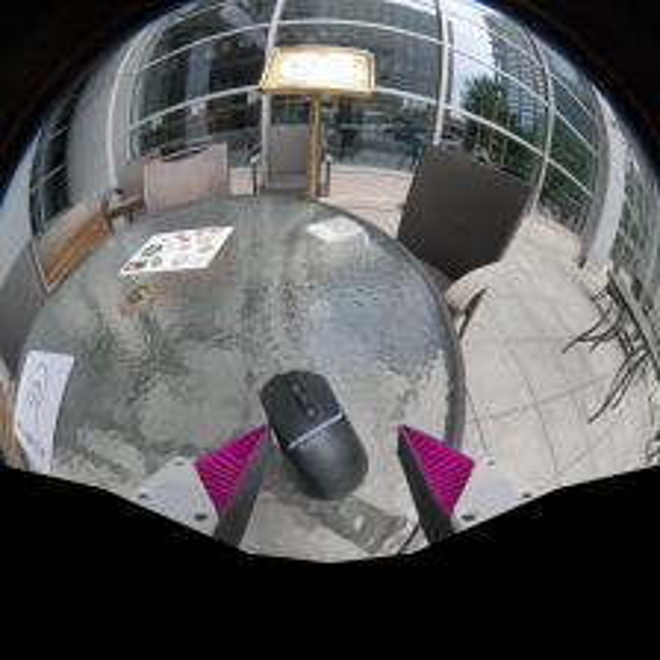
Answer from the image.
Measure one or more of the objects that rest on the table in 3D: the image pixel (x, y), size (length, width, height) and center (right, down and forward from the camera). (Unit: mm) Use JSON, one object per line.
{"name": "black computer mouse", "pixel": [322, 452], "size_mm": [110, 57, 43], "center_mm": [-14, 84, 195]}

